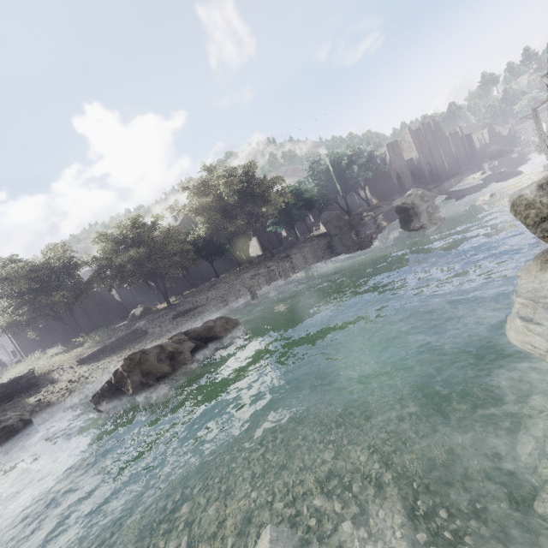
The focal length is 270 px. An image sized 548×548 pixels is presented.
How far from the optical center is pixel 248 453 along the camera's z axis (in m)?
5.96

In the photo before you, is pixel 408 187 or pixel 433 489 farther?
pixel 408 187

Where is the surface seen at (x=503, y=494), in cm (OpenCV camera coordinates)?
(334, 320, 398)

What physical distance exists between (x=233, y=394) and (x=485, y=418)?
682cm

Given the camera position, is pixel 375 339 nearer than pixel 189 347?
Yes

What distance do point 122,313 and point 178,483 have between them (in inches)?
1270

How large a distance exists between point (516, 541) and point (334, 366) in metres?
5.04

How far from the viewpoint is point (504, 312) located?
25.5ft

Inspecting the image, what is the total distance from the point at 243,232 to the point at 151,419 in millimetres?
27151

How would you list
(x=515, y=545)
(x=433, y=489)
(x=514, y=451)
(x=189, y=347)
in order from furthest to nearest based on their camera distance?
(x=189, y=347) → (x=514, y=451) → (x=433, y=489) → (x=515, y=545)

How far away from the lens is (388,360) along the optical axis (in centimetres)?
767

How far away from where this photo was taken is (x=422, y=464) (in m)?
4.45

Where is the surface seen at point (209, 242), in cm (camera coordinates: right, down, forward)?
(-843, -407, 3572)

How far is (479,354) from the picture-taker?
6.59 m

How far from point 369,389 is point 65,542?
7.57 m

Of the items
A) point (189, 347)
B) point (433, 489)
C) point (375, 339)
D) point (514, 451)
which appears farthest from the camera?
point (189, 347)

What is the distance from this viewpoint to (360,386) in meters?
6.91

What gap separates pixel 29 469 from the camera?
848 centimetres

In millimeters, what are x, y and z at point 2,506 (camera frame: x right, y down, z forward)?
(-7518, 6449, 7602)

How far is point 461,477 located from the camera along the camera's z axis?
4.23 m

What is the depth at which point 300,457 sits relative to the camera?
5.28 m

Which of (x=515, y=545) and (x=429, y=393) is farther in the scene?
(x=429, y=393)

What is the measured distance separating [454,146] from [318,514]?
267ft
